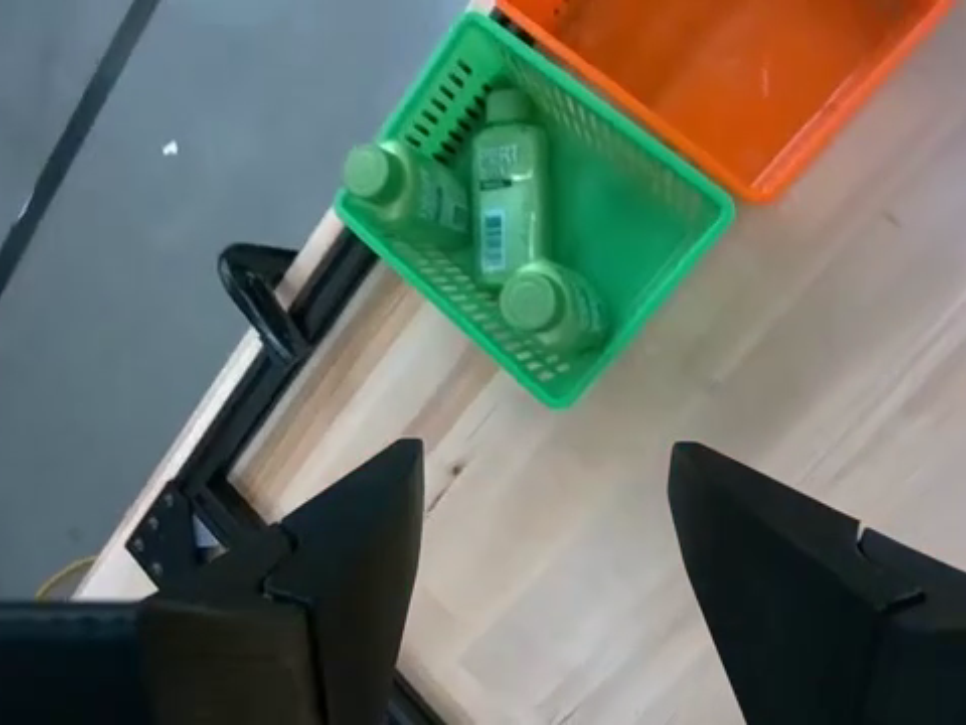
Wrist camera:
Operator: What's the approach distance from the fingertips to the green bin at (622, 238)?
Robot: Looks like 9.0 in.
Operator: Before grasping the green bin at (622, 238), does the gripper need to go left? Return a boolean.
Robot: False
Operator: In the tool frame, what's the up-or-down component of the offset to the green bin at (622, 238) from the tool axis?
Robot: A correction of 0.2 in up.
